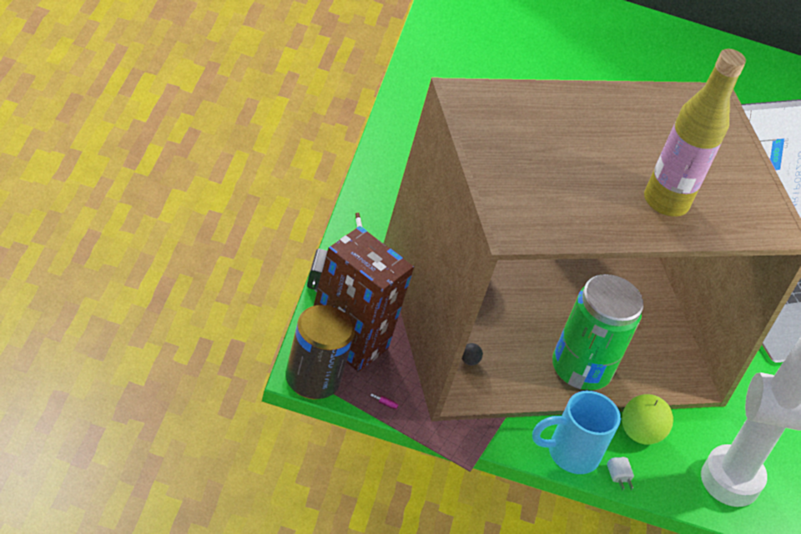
In this image, is the jar at (x=597, y=332) narrower than 0.2 m? Return a boolean.
True

Could you estimate how far the bottle at (x=694, y=140) is from the camera? A rough figure will do.
It's 1.8 m away.

